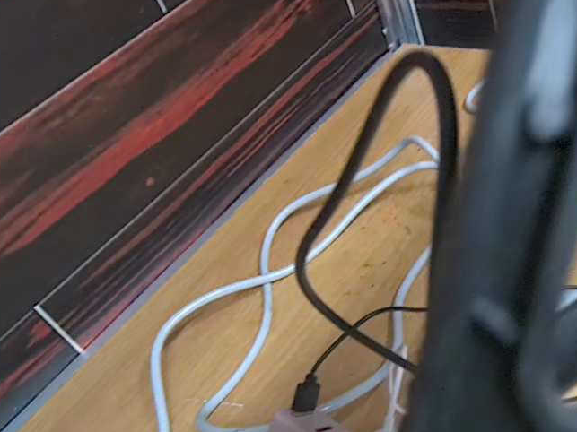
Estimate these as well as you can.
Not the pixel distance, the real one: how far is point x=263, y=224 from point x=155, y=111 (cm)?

12.6 centimetres

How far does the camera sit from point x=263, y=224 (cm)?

58.8 centimetres

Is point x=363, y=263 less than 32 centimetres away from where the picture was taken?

no

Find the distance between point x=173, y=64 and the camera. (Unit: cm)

61.1 centimetres

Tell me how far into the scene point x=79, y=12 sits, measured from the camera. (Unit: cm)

55.2 centimetres

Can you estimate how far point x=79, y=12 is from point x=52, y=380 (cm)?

27.5 centimetres

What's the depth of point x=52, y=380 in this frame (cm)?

57.3 centimetres

